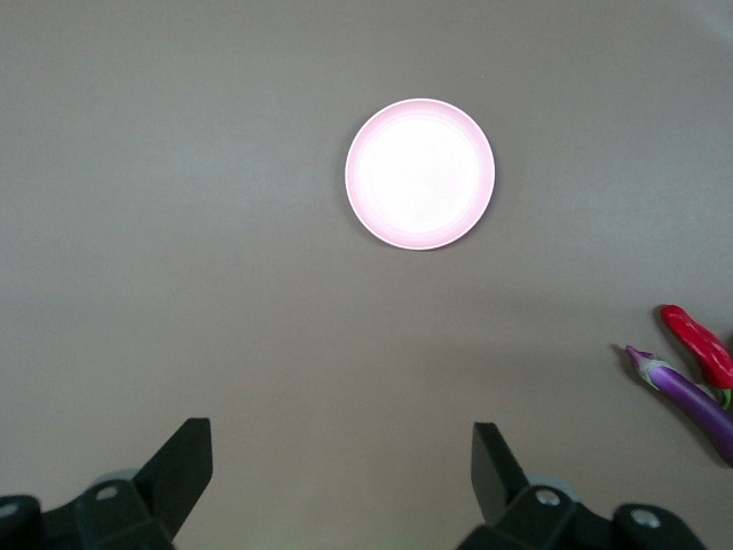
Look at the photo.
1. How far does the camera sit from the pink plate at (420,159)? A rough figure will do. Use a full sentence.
From the viewpoint of this photo, the pink plate at (420,159) is 61 cm away.
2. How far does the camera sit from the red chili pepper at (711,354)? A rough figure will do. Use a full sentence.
From the viewpoint of this photo, the red chili pepper at (711,354) is 59 cm away.
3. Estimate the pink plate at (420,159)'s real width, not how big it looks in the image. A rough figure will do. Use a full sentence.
The span of the pink plate at (420,159) from edge to edge is 20 cm.
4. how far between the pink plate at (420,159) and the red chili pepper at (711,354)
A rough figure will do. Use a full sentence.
The actual distance between the pink plate at (420,159) and the red chili pepper at (711,354) is close to 47 cm.
